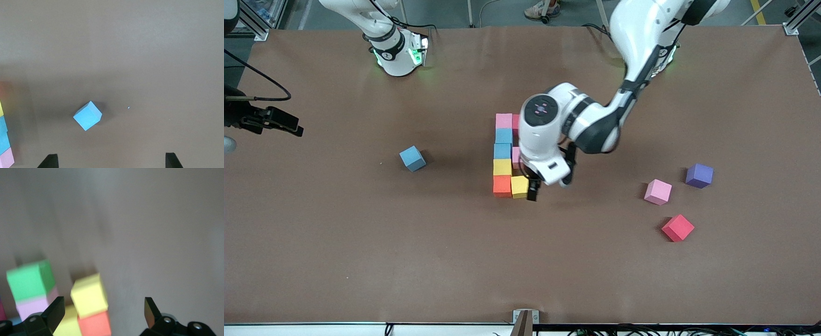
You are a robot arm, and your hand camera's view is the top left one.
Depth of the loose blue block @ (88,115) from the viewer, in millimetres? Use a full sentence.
The estimated depth of the loose blue block @ (88,115) from the camera is 564 mm.
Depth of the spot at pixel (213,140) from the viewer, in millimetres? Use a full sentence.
The estimated depth of the spot at pixel (213,140) from the camera is 609 mm.
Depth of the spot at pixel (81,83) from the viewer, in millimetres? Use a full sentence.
The estimated depth of the spot at pixel (81,83) from the camera is 607 mm.
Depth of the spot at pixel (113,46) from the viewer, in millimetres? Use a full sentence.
The estimated depth of the spot at pixel (113,46) from the camera is 577 mm.
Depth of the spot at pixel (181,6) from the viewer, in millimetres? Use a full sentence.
The estimated depth of the spot at pixel (181,6) from the camera is 540 mm.
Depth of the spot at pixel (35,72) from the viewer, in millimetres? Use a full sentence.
The estimated depth of the spot at pixel (35,72) from the camera is 612 mm.
